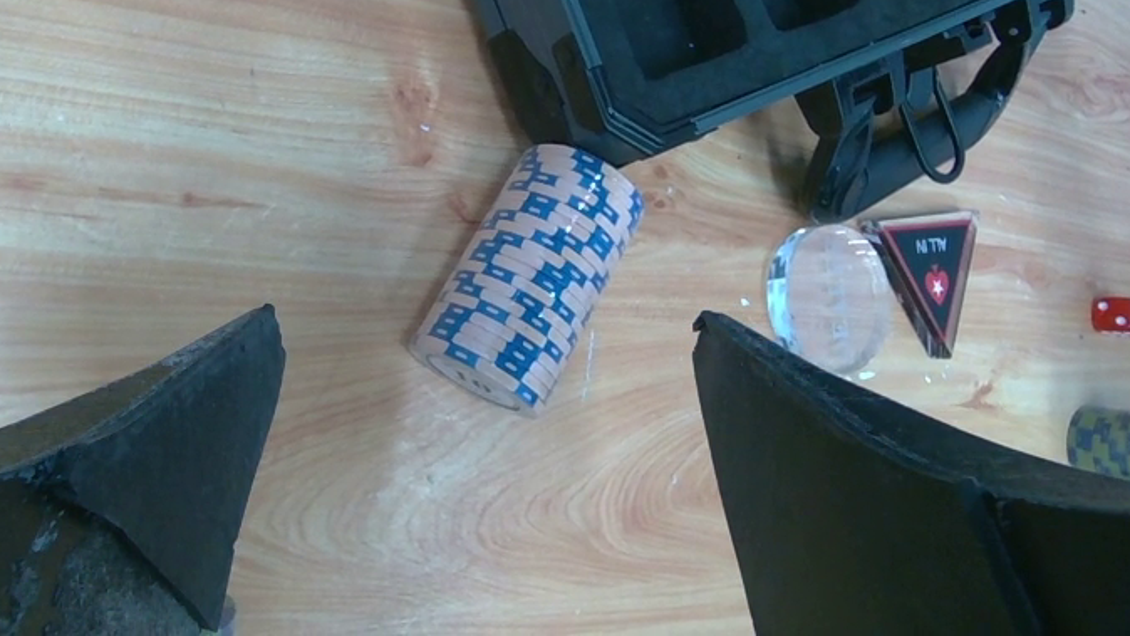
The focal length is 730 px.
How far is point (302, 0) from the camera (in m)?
0.21
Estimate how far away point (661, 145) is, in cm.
19.0
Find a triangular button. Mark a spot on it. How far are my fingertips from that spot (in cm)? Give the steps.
Where the fingertips would meet: at (487, 325), depth ≈ 14.9 cm
Triangular button: at (922, 242), depth ≈ 30.2 cm
Forward = object depth - fingertip depth = 30.2 - 14.9 = 15.3 cm
Right of the fingertips ≈ 18.1 cm
Down from the fingertips ≈ -1.6 cm
Straight-line distance = sqrt(forward^2 + right^2 + down^2) = sqrt(15.3^2 + 18.1^2 + (-1.6)^2) = 23.8 cm
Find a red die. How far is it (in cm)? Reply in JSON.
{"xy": [1120, 312], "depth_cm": 35.4}
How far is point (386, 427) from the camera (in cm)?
20.5
